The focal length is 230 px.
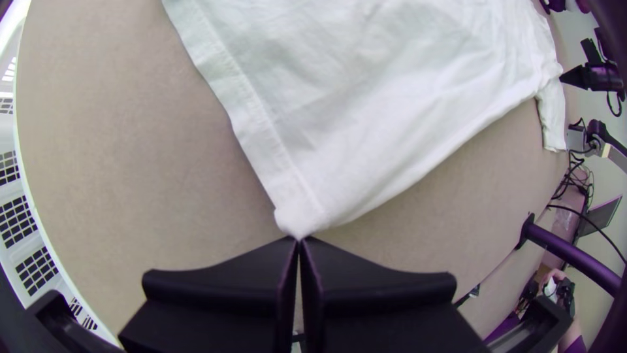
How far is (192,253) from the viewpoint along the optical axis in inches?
5.78

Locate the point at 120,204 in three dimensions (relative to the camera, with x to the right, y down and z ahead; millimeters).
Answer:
(-134, 18, 131)

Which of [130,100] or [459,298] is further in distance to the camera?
[459,298]

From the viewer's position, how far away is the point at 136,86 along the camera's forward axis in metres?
0.115

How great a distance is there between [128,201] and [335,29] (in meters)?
0.186

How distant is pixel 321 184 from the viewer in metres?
0.133

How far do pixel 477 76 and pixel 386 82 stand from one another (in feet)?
0.335

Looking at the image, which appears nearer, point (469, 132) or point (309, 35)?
point (309, 35)

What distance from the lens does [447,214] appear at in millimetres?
173

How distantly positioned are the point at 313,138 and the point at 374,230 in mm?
86

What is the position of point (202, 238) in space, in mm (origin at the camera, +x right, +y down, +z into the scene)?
(-67, 41, 145)

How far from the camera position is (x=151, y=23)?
10.5cm

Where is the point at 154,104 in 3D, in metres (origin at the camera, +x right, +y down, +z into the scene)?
(-0.094, -0.050, 0.120)

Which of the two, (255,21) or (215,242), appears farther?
(215,242)

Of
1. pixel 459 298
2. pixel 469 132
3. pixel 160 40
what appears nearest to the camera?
pixel 160 40

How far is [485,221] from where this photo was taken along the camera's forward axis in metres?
0.187

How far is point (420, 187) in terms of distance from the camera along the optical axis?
0.161 m

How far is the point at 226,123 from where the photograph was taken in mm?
131

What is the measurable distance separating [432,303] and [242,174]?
0.124 m

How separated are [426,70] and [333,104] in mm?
82

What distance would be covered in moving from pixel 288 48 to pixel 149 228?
0.512 ft

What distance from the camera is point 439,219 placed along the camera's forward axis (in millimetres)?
172

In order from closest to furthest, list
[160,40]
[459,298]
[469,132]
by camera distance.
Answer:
[160,40], [469,132], [459,298]
